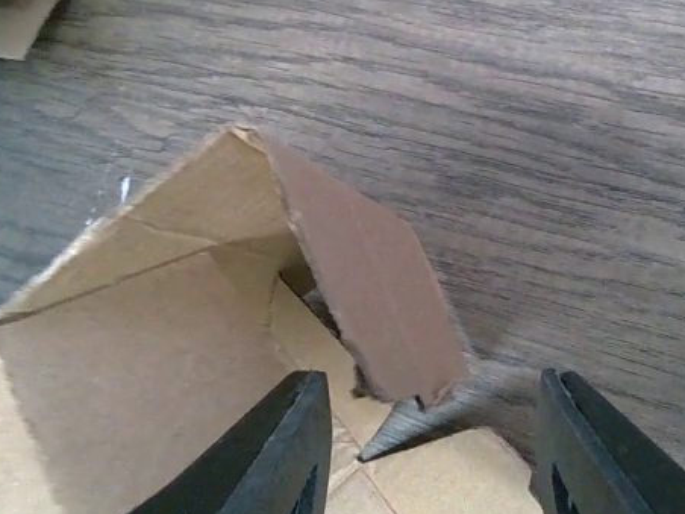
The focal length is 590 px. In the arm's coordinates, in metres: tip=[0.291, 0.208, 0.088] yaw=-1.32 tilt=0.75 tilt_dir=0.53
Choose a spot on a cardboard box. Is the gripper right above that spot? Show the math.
Cardboard box: at (111, 372)
Spot straight below the gripper: (498, 388)
Error right in the picture ≈ -0.057 m
Error up in the picture ≈ 0.004 m
Picture right, in the arm's axes = (cos(yaw), sin(yaw)) = (cos(-1.32), sin(-1.32)) = (0.248, -0.969)
Picture up, in the arm's axes = (-sin(yaw), cos(yaw)) = (0.969, 0.248)
Move = error right × picture right + error up × picture up = -0.057 × (0.248, -0.969) + 0.004 × (0.969, 0.248) = (-0.010, 0.056) m
Goal = tip + move = (0.291, 0.208) + (-0.010, 0.056) = (0.281, 0.264) m
Distance to move = √((-0.010)² + 0.056²) = 0.057 m
Lined up (within 0.02 m)? 0.057 ≥ 0.02, so no
